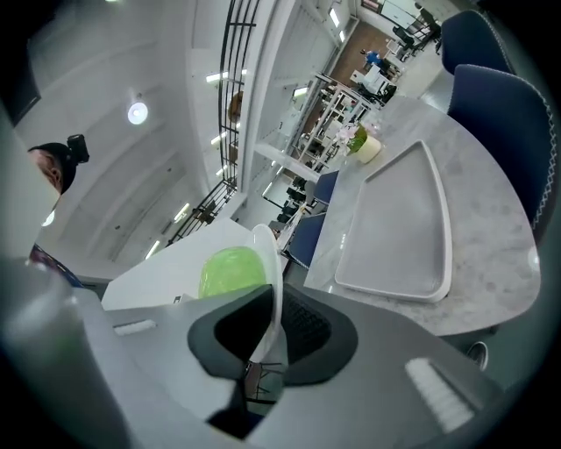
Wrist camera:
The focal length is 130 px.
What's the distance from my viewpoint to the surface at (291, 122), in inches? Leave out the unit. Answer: 97.3
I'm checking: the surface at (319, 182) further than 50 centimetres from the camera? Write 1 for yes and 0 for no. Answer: 1
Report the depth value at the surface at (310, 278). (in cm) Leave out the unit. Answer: 53.4
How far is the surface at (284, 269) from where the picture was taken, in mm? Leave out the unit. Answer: 3104
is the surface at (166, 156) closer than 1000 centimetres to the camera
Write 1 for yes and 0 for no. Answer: 1
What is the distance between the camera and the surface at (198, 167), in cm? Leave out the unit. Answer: 546.8
